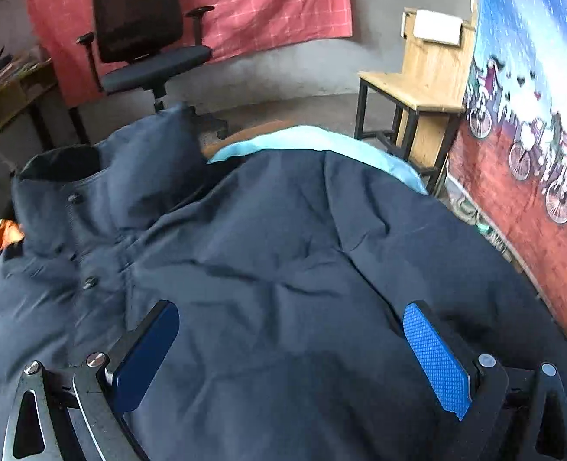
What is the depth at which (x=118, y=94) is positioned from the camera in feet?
3.75

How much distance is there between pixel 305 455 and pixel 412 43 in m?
1.31

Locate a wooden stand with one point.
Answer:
[422,86]

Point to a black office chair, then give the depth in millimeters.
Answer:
(144, 43), 909 millimeters

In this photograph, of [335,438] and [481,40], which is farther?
[481,40]

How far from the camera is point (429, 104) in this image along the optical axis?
0.59 m

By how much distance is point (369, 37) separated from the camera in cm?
138.8

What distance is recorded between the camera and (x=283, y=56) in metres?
1.36

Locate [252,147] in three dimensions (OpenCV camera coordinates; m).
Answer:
(-0.032, -0.083, 0.258)

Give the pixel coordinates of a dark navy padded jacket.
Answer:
(287, 263)

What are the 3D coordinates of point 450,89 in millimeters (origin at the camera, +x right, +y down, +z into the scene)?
(599, -511, 719)

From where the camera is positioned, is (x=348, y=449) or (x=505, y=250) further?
(x=505, y=250)

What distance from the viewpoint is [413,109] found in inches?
24.22

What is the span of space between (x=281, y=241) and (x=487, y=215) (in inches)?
32.50

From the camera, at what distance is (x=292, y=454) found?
8.1cm

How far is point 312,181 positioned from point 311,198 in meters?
0.01

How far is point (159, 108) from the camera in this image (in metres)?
1.06

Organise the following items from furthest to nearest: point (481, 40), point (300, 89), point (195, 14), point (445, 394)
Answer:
point (300, 89), point (195, 14), point (481, 40), point (445, 394)

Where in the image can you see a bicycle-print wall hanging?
[548, 150]

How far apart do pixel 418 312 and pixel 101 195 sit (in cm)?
23.8

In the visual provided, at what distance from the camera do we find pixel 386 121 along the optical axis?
1.41 meters
